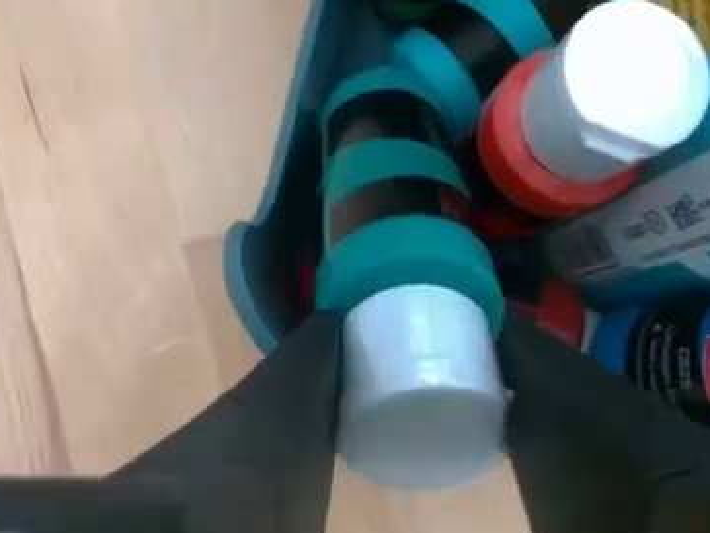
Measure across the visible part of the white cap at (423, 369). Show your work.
True size ≈ 3.2 cm
Opposite edges: (423, 286), (423, 487)
Size in the image = 487 - 286 = 201 px
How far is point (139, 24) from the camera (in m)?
0.197
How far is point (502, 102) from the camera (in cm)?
12.7
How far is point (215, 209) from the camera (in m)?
0.193
